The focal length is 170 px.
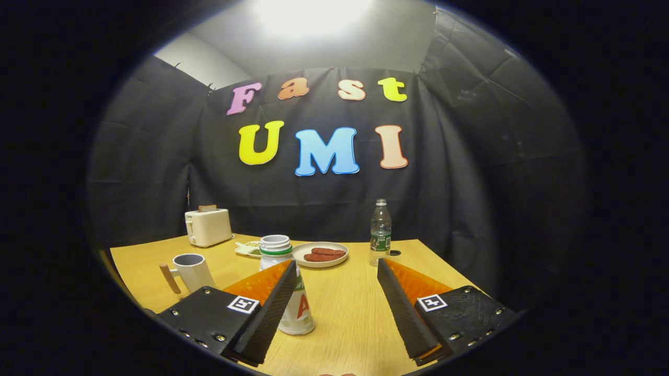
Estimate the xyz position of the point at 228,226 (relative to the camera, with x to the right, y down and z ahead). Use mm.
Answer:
(-513, 173, 680)

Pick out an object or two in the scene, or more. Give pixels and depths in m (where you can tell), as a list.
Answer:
- clear water bottle (380,232)
- worktop (345,308): 0.249 m

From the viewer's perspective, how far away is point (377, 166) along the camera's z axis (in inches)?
34.69

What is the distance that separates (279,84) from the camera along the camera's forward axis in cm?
88.9

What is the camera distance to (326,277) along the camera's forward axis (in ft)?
1.26

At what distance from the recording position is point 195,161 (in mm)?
867

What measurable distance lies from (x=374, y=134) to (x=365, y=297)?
2.870ft

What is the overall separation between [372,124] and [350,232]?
701 mm

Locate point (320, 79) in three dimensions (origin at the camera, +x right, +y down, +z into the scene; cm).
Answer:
(-11.6, -88.5, 88.7)

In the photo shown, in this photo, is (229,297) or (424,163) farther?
(424,163)

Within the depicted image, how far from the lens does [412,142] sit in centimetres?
87.3

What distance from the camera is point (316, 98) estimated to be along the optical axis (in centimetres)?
88.1

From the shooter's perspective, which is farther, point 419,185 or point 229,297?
point 419,185

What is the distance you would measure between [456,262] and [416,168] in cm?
66.4

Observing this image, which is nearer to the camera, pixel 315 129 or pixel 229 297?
pixel 229 297

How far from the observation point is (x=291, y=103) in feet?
2.90

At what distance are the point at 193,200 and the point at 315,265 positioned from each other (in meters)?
1.04

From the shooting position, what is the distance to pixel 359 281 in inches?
14.22
